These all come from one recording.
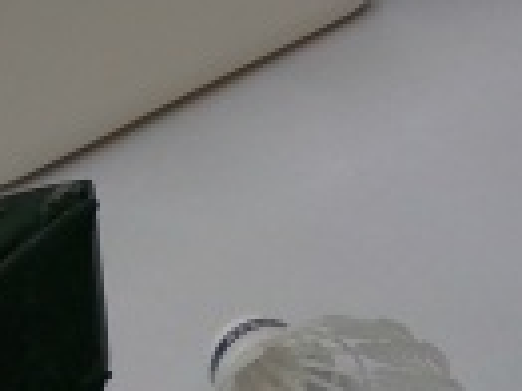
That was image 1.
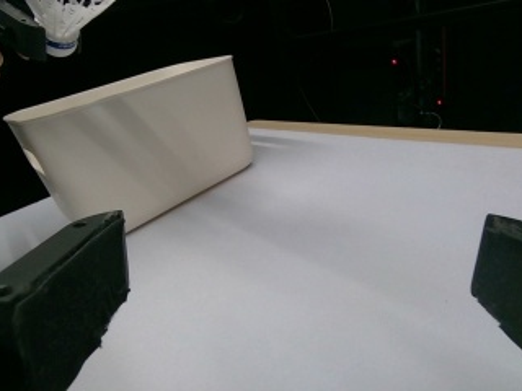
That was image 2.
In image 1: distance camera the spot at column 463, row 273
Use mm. Roughly 274 mm
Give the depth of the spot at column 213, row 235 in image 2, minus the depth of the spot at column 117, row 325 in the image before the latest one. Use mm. 61 mm
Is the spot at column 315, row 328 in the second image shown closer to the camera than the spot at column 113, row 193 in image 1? Yes
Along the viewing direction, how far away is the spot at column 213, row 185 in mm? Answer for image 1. Roughly 363 mm
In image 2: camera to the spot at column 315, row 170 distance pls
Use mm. Roughly 448 mm
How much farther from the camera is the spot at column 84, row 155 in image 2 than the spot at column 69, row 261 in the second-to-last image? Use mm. 270 mm
